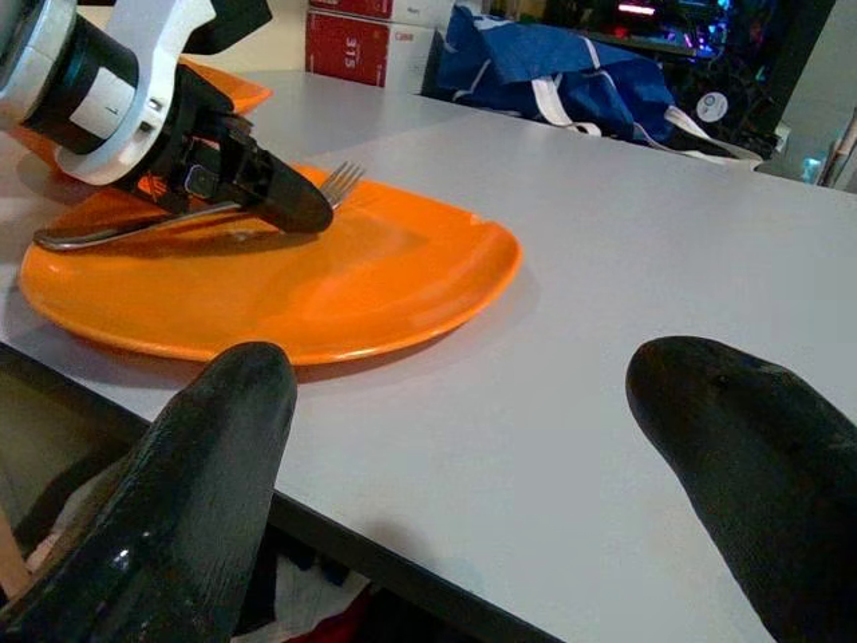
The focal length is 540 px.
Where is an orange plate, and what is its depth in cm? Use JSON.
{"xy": [376, 276], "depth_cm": 27.2}
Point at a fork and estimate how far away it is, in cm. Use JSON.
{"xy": [189, 213], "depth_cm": 25.8}
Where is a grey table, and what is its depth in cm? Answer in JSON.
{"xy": [569, 359], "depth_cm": 22.7}
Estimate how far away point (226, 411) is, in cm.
7.4
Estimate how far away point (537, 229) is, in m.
0.364
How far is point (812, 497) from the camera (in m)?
0.061
